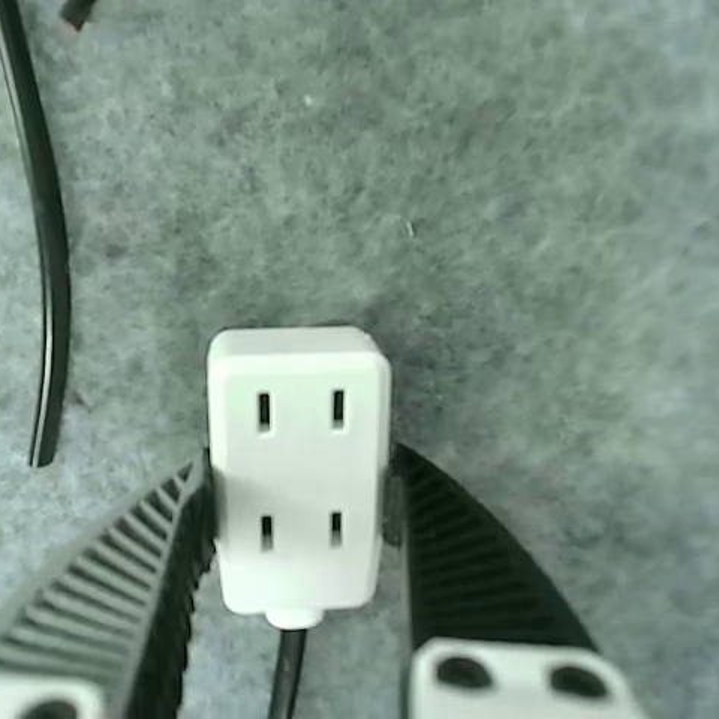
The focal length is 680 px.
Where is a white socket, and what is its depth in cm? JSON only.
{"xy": [300, 393], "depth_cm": 10.1}
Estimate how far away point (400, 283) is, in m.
0.11
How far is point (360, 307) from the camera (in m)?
0.12
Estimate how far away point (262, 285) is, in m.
0.11
